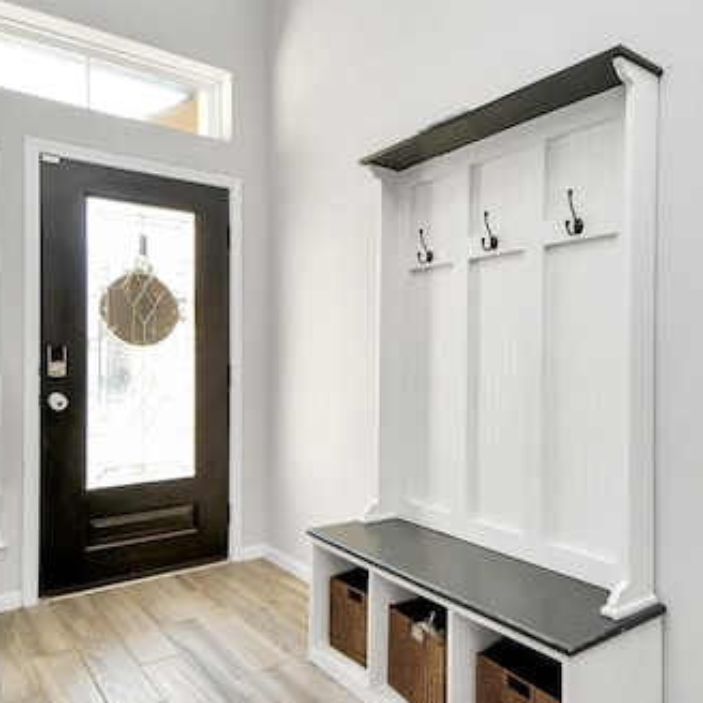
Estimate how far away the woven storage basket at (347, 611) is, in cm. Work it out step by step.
Opposite edges: (354, 567), (354, 662)
Physical span ≈ 33.6 cm
Span in the image = 662 − 567 = 95 px
Focal length ≈ 620 px
Distance from the camera = focal length × physical span / span in the image = 620 × 33.6 / 95 = 219.3 cm
